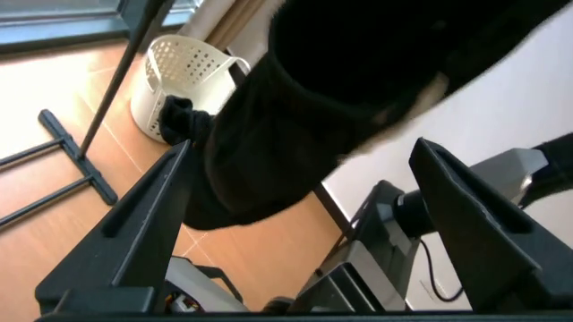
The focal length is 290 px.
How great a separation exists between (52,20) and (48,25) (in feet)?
0.115

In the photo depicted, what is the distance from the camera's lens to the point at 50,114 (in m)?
1.012

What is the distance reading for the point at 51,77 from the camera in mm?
1085

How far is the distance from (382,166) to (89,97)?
4.586ft

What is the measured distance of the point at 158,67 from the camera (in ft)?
4.146

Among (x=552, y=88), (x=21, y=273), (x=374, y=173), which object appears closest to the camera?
(x=21, y=273)

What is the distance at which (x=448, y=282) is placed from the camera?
4.872ft

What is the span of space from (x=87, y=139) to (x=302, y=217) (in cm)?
112.8

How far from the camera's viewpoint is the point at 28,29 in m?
1.062

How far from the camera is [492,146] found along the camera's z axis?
1.281 meters

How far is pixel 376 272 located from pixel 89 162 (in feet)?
3.382

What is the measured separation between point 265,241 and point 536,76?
135.1 centimetres

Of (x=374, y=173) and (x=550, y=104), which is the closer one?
(x=550, y=104)

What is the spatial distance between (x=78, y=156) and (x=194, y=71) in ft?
1.974

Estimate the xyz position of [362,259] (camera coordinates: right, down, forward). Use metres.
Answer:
(0.125, 0.157, 0.467)

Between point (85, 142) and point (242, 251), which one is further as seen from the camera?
point (242, 251)

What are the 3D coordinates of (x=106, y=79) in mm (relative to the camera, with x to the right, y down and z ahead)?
(-751, -352, 1231)

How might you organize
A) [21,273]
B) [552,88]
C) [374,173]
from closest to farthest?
[21,273]
[552,88]
[374,173]

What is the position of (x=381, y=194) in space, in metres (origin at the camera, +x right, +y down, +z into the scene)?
(0.198, 0.066, 0.589)

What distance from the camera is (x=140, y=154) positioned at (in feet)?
3.931

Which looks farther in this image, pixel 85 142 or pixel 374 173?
pixel 374 173

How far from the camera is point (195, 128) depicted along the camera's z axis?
1067 mm

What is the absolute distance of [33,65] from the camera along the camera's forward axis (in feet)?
3.481
